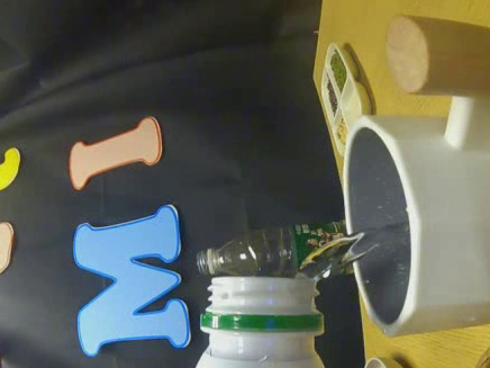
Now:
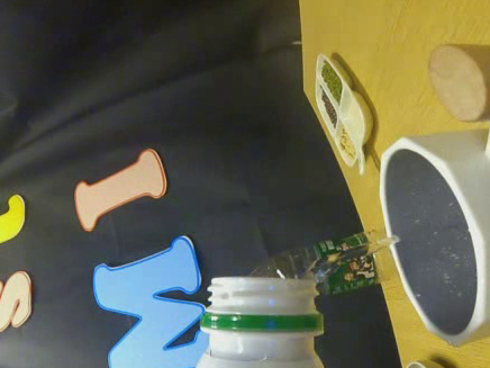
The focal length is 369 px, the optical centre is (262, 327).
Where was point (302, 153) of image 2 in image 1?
[303, 138]
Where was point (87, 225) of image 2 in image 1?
[77, 184]
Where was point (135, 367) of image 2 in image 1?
[103, 329]
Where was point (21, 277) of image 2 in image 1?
[5, 228]
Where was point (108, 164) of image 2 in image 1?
[108, 127]
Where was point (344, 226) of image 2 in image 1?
[327, 213]
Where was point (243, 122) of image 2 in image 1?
[250, 99]
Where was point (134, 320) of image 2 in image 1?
[108, 281]
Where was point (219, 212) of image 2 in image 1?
[208, 185]
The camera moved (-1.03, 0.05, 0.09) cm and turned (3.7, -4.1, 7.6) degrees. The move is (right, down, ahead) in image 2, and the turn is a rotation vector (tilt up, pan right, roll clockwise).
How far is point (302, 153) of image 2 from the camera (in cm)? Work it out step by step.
In image 1: (303, 138)
Lens distortion: too large to triangulate
Depth by eye ~ 80.0 cm
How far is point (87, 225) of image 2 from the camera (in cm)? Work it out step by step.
In image 1: (77, 184)
Lens distortion: too large to triangulate
Depth by eye ~ 91.3 cm
